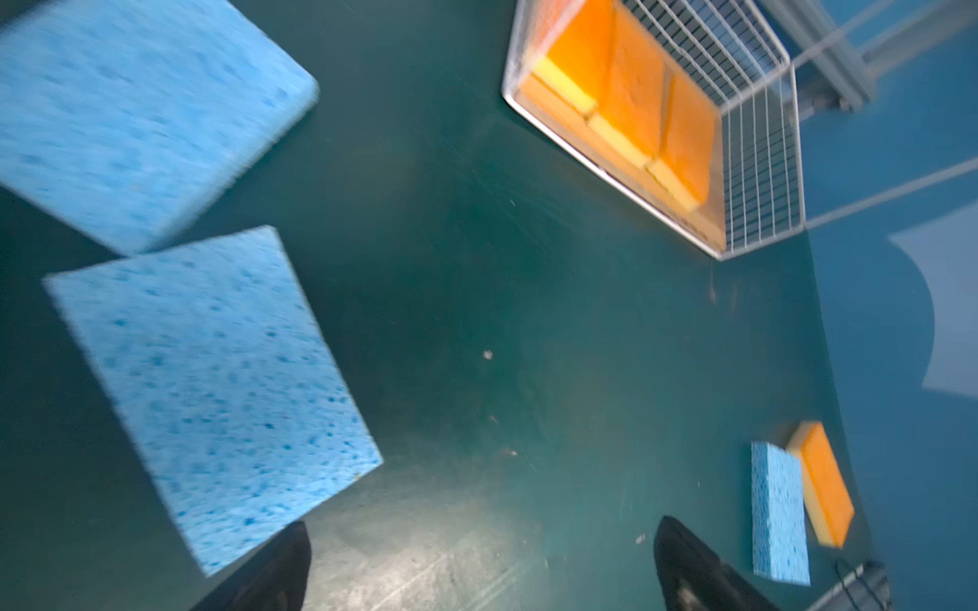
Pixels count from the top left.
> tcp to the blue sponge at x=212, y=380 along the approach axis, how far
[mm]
53 mm
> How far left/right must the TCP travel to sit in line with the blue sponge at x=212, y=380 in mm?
left 112 mm
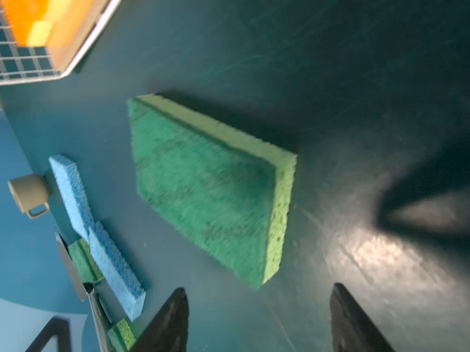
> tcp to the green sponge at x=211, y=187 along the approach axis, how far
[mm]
49 mm
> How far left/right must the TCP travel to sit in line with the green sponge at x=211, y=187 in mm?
left 22 mm
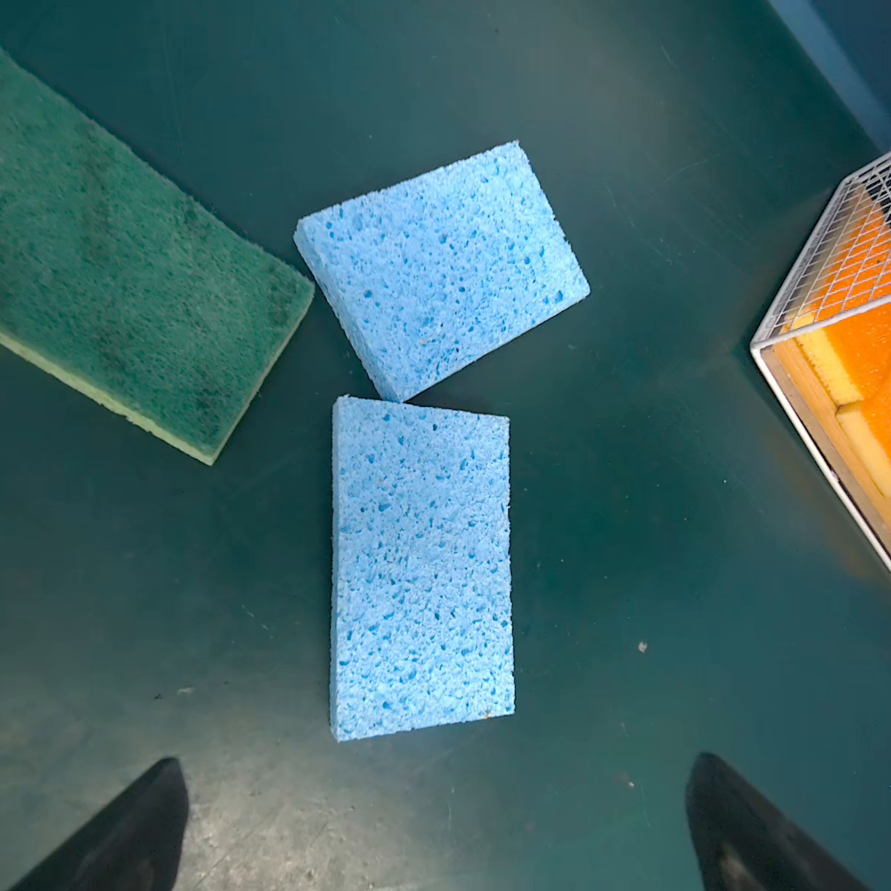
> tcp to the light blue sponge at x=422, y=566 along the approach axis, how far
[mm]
97 mm
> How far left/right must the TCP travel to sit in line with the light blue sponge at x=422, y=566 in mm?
left 6 mm
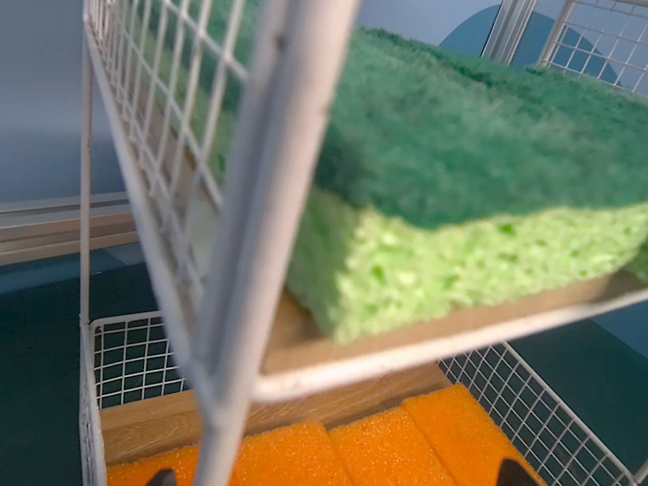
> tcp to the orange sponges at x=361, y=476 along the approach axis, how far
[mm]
116 mm
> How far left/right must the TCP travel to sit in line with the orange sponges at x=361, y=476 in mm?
right 15 mm
